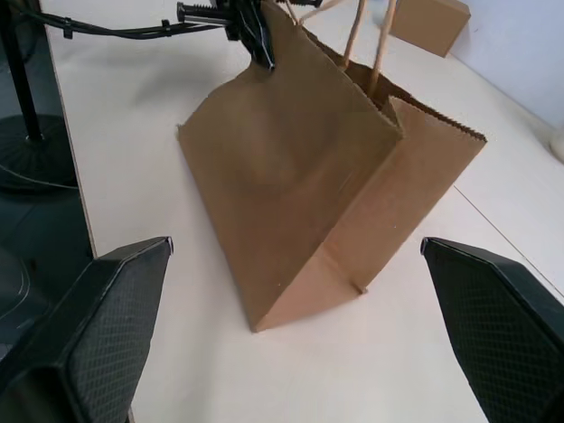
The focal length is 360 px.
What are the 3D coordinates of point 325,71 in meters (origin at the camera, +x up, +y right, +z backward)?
(0.075, 0.023, -0.190)

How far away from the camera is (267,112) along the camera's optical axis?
23.6cm

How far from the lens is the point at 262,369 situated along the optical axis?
205mm

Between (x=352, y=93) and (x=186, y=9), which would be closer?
(x=352, y=93)

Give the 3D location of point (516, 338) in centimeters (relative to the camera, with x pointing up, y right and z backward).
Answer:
(-2.3, 4.2, -6.4)

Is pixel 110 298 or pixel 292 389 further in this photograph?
pixel 292 389

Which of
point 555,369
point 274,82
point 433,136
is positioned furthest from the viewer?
point 274,82

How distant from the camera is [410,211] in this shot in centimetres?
18.8

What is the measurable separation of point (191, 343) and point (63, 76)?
0.949 ft

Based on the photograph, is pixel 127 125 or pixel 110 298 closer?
pixel 110 298

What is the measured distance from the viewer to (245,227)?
0.231 m

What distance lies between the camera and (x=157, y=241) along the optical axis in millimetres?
94

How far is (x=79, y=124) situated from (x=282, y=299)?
0.772 ft

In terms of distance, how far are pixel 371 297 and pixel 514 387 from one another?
198 millimetres

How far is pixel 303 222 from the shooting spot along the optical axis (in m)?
0.186

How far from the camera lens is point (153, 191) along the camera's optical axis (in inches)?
10.89

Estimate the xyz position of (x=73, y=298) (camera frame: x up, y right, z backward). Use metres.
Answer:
(-0.016, -0.037, -0.062)

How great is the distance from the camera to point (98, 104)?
32.4 cm

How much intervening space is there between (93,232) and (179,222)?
0.057m

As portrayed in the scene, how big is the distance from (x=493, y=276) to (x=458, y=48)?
0.864m

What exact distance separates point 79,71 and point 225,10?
168 mm

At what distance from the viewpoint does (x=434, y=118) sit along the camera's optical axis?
15.1 centimetres

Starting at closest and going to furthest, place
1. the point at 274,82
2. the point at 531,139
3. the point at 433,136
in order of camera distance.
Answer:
the point at 433,136, the point at 274,82, the point at 531,139
